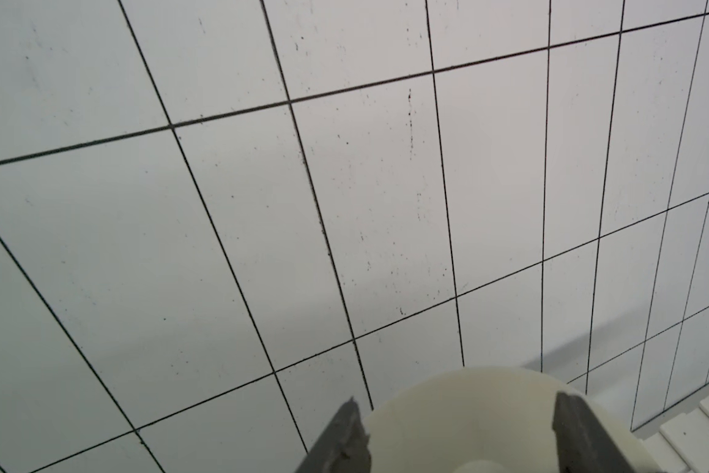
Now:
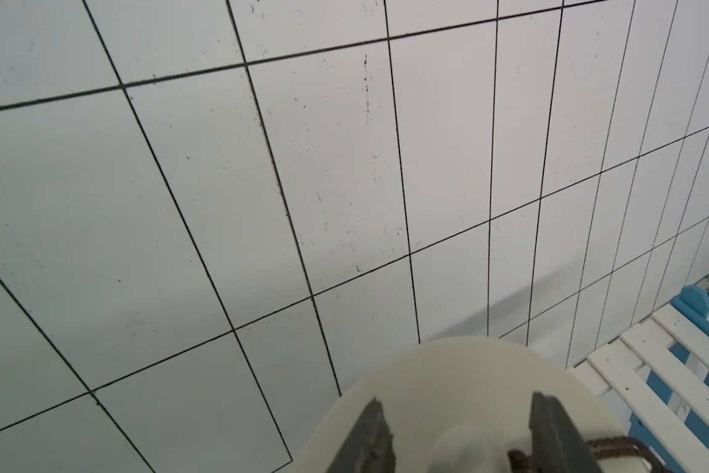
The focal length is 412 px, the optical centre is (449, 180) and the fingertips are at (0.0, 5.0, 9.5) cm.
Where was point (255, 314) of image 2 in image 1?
[296, 356]
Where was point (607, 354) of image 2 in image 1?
[684, 426]
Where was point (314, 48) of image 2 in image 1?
[358, 84]
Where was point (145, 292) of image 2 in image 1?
[189, 331]
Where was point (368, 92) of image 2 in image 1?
[412, 127]
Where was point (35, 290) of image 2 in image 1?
[87, 326]
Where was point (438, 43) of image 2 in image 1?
[486, 75]
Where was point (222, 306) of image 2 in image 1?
[263, 347]
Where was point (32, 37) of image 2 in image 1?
[91, 81]
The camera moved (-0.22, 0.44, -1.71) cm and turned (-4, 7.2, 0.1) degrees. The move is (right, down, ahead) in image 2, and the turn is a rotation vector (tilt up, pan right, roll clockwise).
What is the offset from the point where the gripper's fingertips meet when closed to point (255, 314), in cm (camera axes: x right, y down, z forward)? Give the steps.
Match in image 1: (296, 356)
Lens distortion: small, but non-square pixels can throw off triangulation
Depth ≈ 27.4 cm
Right of the camera ≈ -13.0 cm
Down from the camera ≈ 8.4 cm
From the fingertips = (right, down, depth) - fingertips = (-13.0, 8.4, 27.4) - (0.0, 5.0, 9.5) = (-13.0, 3.4, 17.9) cm
Between the fingers? no
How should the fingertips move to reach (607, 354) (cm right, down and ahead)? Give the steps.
Match in image 1: (684, 426)
Lens distortion: small, but non-square pixels can throw off triangulation
Depth ≈ 27.0 cm
Right of the camera ≈ 10.3 cm
Down from the camera ≈ 10.7 cm
From the fingertips = (right, down, depth) - fingertips = (10.3, 10.7, 27.0) - (0.0, 5.0, 9.5) = (10.3, 5.7, 17.5) cm
Between the fingers? no
